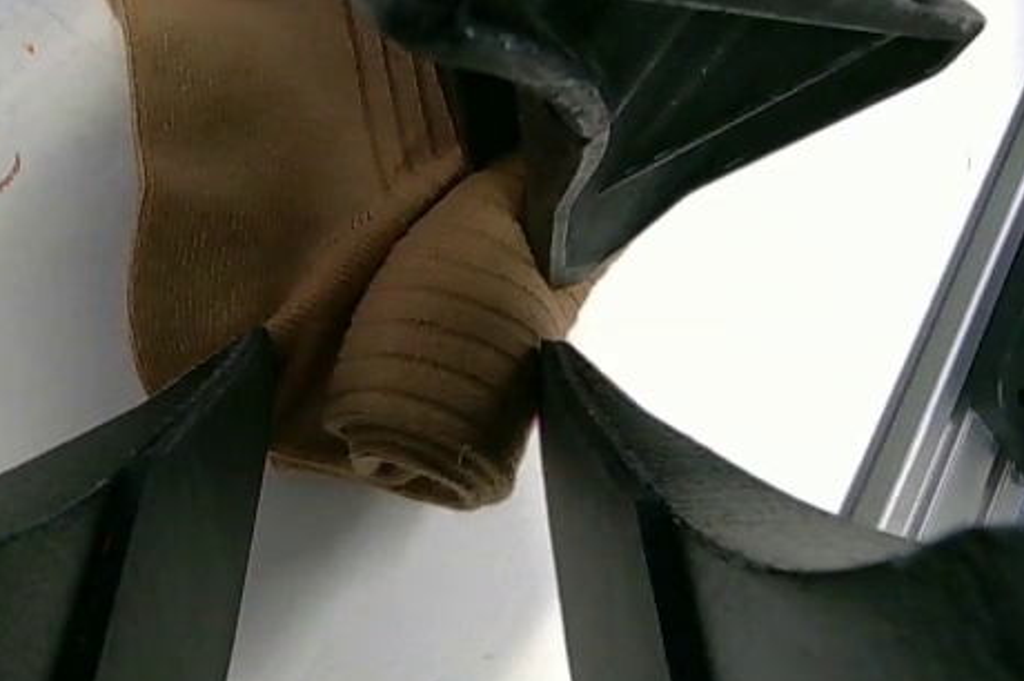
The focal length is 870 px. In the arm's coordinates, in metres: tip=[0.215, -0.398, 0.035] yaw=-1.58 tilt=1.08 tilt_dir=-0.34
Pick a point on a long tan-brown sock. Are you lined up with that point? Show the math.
Long tan-brown sock: pixel (241, 114)
Going straight down, the gripper lands at: (402, 355)
Error right in the image ≈ -0.024 m
Error up in the image ≈ 0.042 m
Image right, in the arm's axes = (cos(yaw), sin(yaw)) = (cos(-1.58), sin(-1.58)) = (-0.009, -1.000)
Image up, in the arm's axes = (-sin(yaw), cos(yaw)) = (1.000, -0.009)
Move = error right · image right + error up · image up = -0.024 · (-0.009, -1.000) + 0.042 · (1.000, -0.009) = (0.042, 0.024) m
New position = tip + move = (0.215, -0.398) + (0.042, 0.024) = (0.257, -0.374) m
Distance to move = √(0.042² + 0.024²) = 0.048 m
Lined up (within 0.02 m)? 0.048 ≥ 0.02, so no
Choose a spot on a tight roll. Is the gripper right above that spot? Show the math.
Tight roll: pixel (430, 381)
Going straight down, the gripper lands at: (402, 355)
Error right in the image ≈ -0.001 m
Error up in the image ≈ -0.004 m
Image right, in the arm's axes = (cos(yaw), sin(yaw)) = (cos(-1.58), sin(-1.58)) = (-0.009, -1.000)
Image up, in the arm's axes = (-sin(yaw), cos(yaw)) = (1.000, -0.009)
Move = error right · image right + error up · image up = -0.001 · (-0.009, -1.000) + (-0.004) · (1.000, -0.009) = (-0.004, 0.001) m
New position = tip + move = (0.215, -0.398) + (-0.004, 0.001) = (0.211, -0.397) m
Distance to move = √((-0.004)² + 0.001²) = 0.004 m
Lined up (within 0.02 m)? 0.004 < 0.02, so yes
